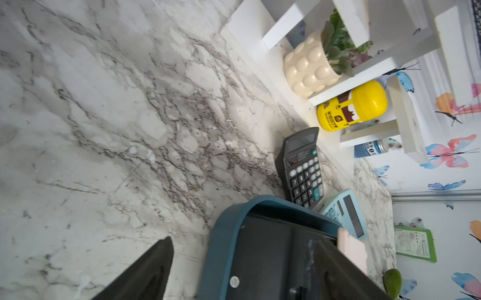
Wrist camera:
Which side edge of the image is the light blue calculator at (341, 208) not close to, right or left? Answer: left
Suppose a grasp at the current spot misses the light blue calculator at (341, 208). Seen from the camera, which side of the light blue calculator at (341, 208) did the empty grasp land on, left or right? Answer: left
